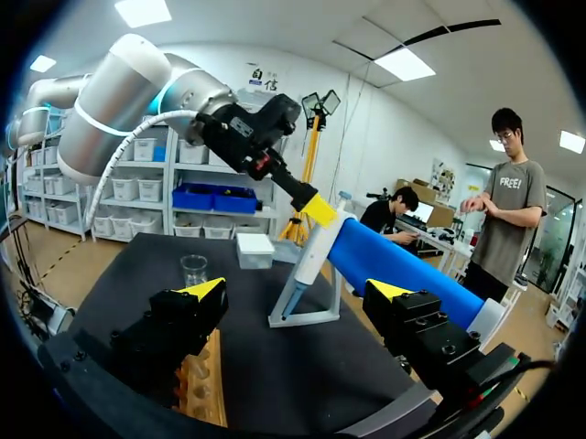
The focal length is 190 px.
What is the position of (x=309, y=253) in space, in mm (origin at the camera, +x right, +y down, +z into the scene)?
(18, 55, 268)

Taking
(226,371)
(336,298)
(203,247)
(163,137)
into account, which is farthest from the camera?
(163,137)

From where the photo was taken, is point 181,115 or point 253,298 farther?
point 253,298

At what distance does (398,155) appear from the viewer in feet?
9.662

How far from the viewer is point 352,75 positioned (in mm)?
2278

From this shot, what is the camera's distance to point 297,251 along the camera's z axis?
0.663 m

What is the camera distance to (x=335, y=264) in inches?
10.15

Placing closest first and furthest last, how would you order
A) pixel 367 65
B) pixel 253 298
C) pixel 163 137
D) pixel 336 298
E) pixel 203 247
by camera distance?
pixel 336 298
pixel 253 298
pixel 203 247
pixel 163 137
pixel 367 65

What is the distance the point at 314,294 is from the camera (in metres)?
0.493

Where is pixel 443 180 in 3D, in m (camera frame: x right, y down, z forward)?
(3.424, -0.796, 3.523)

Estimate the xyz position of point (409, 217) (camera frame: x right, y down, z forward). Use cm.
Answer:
(124.7, 2.9, 188.6)

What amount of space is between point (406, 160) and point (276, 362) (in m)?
3.637

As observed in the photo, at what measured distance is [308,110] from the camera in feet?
6.377

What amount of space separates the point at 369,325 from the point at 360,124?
2604 millimetres

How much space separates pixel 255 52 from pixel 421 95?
254.8 centimetres

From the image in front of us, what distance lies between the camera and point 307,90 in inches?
85.76

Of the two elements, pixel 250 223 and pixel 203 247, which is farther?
pixel 250 223

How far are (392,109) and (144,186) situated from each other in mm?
3698

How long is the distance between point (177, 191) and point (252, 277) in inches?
60.46

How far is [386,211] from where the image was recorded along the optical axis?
1509 millimetres

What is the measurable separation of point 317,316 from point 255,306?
14.7 cm

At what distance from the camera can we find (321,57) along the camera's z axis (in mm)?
1935

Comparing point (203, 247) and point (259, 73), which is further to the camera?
point (259, 73)
